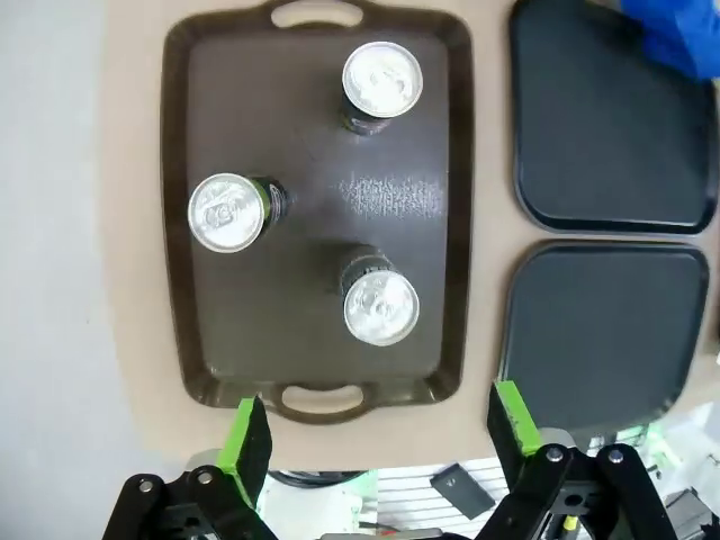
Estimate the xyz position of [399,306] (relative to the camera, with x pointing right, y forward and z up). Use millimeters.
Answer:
(27, 276, -21)

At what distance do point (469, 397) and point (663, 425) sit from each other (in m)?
0.64

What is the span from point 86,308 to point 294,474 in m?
0.39

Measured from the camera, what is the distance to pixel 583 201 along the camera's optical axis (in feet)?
1.29

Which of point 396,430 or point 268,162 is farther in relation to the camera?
point 396,430

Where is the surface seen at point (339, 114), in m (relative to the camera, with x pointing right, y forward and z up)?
(-0.019, 0.355, 0.148)

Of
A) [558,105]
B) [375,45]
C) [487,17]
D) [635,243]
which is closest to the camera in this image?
[375,45]

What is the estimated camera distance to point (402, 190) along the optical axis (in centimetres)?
37.7

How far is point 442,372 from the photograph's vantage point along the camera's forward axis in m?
0.42

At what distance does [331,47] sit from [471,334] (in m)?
0.32

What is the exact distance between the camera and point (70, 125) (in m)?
0.34

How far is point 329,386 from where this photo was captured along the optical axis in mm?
422

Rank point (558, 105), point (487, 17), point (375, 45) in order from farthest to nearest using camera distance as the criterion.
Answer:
point (558, 105) > point (487, 17) > point (375, 45)

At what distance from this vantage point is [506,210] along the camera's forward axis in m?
0.39

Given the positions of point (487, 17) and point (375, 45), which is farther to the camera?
point (487, 17)

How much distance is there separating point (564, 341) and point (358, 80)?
366mm

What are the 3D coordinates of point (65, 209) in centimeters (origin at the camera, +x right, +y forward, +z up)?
(-31.8, 35.7, 7.1)

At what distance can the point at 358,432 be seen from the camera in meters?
0.44

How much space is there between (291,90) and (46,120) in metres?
0.28

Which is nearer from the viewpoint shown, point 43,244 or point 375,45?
point 375,45

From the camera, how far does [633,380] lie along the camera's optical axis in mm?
459

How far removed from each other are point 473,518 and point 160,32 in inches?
35.44

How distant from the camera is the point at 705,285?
0.43 metres
